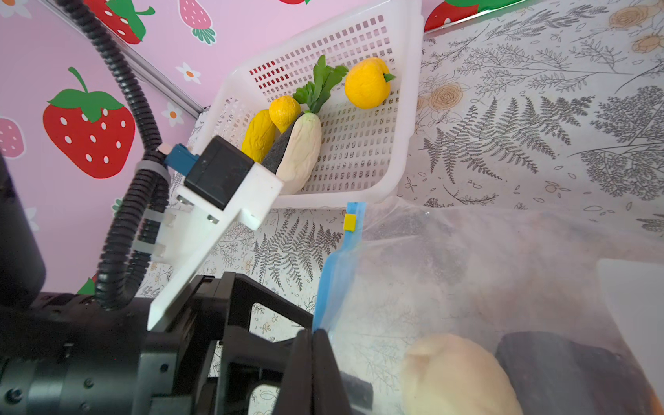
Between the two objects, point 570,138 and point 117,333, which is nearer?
point 117,333

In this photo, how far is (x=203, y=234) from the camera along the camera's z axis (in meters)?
0.14

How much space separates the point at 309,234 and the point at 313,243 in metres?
0.02

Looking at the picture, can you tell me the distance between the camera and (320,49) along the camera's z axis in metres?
0.39

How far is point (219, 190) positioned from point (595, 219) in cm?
29.9

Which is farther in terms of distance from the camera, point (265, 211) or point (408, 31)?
point (408, 31)

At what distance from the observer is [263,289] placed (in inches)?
7.56

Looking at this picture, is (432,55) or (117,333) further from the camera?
(432,55)

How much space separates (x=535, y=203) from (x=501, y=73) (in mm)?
162

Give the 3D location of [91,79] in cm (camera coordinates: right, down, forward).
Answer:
(-55.1, -27.4, 55.3)

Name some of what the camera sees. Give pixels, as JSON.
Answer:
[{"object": "blue zipper", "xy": [335, 276]}]

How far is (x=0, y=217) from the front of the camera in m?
0.09

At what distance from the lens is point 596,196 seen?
0.25 meters

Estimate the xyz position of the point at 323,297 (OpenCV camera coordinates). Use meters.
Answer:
(-0.004, 0.037, 0.118)

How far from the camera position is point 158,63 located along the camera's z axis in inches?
24.61

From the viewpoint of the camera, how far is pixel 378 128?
382 millimetres

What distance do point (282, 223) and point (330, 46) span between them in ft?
0.85

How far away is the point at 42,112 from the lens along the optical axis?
486 mm
